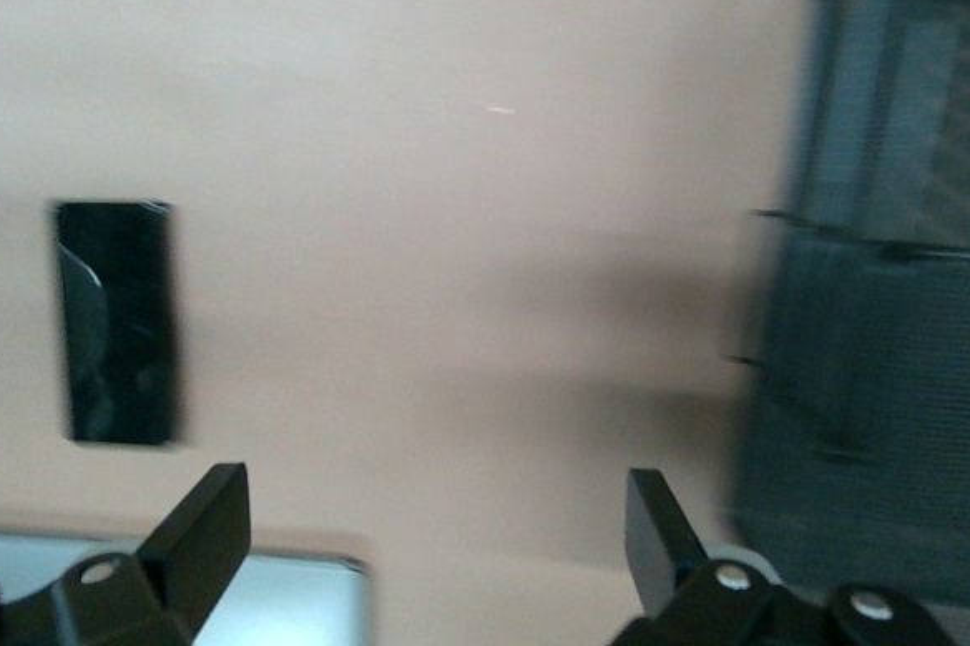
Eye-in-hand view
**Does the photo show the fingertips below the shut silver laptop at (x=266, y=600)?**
nope

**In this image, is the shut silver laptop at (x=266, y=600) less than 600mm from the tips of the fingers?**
yep

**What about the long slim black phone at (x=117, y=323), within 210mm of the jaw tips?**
nope

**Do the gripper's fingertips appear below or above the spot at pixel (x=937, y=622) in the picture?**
above

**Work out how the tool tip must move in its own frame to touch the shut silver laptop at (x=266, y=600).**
left 133mm, down 203mm, forward 241mm

